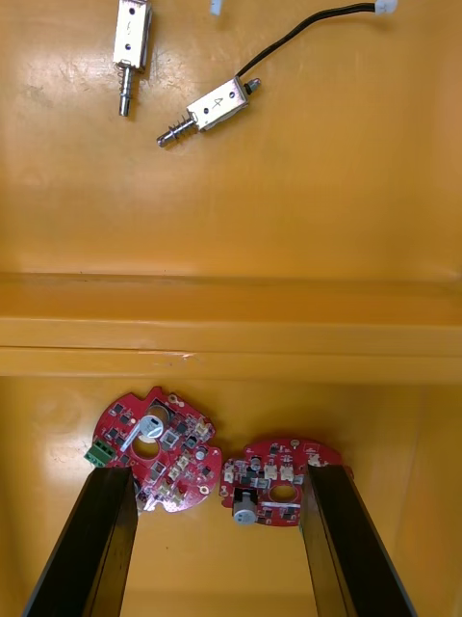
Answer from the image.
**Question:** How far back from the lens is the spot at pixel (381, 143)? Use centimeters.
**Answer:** 20.8

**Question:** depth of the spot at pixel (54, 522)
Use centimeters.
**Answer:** 29.0

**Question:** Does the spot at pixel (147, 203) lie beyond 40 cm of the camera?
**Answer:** No

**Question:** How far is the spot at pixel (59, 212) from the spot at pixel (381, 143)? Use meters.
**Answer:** 0.188

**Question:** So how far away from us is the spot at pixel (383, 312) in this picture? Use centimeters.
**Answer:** 18.5

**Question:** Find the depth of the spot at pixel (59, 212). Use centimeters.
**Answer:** 22.2

